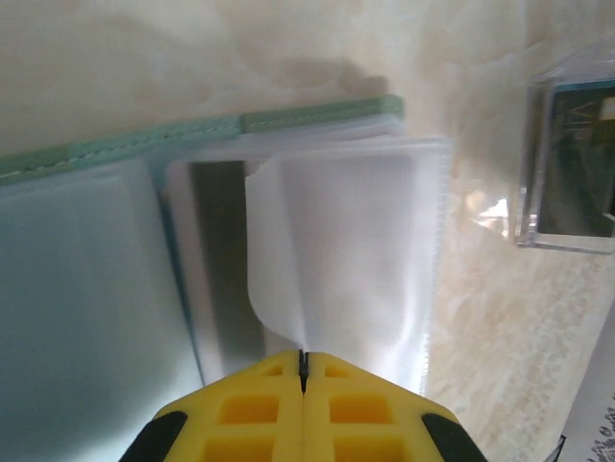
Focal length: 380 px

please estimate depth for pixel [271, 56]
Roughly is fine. 99 millimeters
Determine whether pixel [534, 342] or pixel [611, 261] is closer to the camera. Pixel [534, 342]
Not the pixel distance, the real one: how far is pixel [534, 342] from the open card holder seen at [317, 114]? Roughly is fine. 331 millimeters
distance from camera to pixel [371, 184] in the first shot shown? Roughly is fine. 116 millimeters
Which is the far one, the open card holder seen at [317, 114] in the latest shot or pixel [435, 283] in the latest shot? Pixel [435, 283] in the latest shot
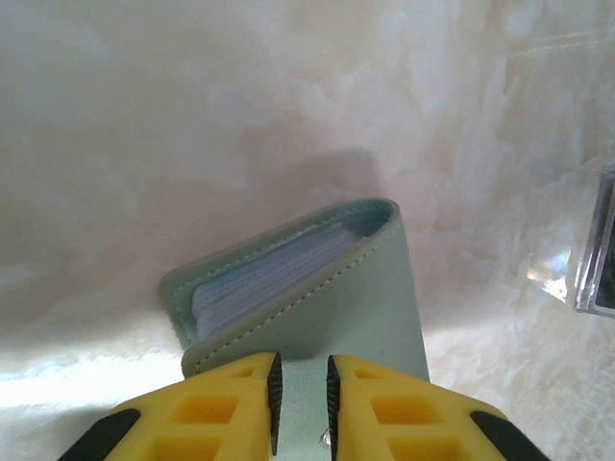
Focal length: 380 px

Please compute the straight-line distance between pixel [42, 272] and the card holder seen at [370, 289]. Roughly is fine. 82 millimeters
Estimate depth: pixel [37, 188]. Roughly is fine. 80 millimeters
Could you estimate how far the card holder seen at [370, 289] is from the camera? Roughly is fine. 107 millimeters
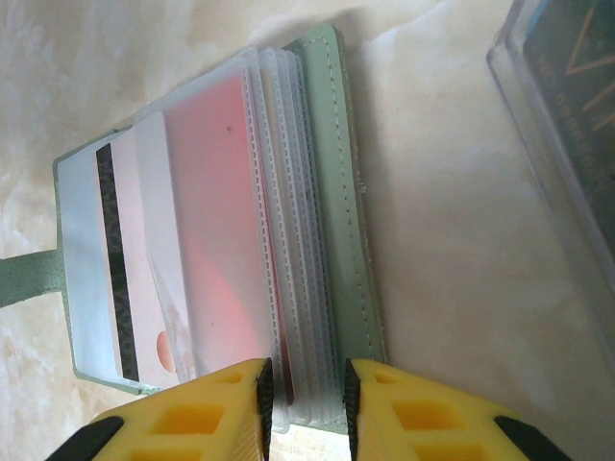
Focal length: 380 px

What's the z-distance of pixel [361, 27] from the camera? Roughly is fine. 96 millimeters
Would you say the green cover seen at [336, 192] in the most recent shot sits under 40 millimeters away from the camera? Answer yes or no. No
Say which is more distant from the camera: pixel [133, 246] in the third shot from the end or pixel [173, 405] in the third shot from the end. Pixel [133, 246] in the third shot from the end
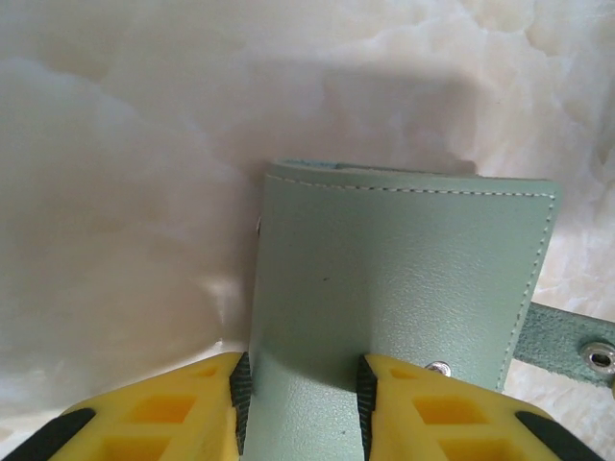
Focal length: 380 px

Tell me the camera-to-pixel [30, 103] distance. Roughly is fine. 65 millimeters
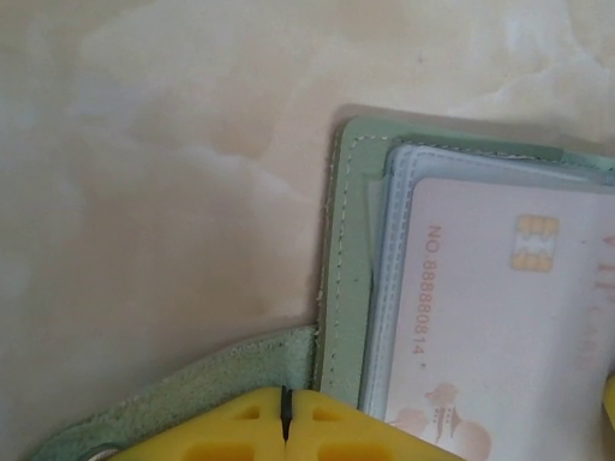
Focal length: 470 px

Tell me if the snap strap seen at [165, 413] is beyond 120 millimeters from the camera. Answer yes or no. No
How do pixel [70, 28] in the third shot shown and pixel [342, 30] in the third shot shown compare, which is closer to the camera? Pixel [342, 30] in the third shot shown
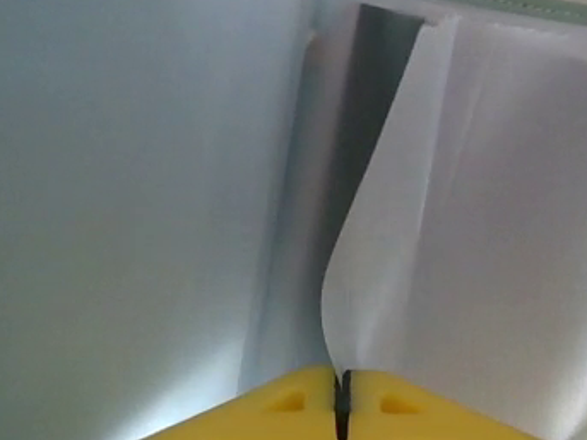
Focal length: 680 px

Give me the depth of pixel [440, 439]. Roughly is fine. 72 millimeters
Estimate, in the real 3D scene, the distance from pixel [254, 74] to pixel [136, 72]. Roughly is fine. 20 millimeters
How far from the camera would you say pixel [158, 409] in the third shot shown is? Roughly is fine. 67 millimeters
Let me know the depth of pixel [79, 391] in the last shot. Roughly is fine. 111 millimeters
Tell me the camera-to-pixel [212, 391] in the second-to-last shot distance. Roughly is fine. 87 millimeters
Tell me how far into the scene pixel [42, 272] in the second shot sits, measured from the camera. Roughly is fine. 85 millimeters
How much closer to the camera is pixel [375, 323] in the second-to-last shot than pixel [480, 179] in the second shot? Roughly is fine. 68 millimeters
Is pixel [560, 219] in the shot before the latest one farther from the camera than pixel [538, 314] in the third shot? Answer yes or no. Yes
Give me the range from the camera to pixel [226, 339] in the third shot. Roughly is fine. 101 millimeters
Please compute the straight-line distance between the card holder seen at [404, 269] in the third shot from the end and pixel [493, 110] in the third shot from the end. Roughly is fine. 70 millimeters
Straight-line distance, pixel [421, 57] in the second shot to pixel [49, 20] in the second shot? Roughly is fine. 107 millimeters
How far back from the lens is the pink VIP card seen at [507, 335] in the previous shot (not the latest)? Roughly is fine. 101 millimeters
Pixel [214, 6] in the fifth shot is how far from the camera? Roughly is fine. 79 millimeters
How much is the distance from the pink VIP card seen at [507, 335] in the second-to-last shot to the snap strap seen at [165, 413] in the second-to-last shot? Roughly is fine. 71 millimeters
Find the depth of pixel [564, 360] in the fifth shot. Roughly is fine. 105 millimeters
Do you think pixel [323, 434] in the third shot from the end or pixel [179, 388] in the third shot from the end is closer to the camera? Pixel [179, 388] in the third shot from the end
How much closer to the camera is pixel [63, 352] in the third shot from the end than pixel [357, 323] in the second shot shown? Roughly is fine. 25 millimeters
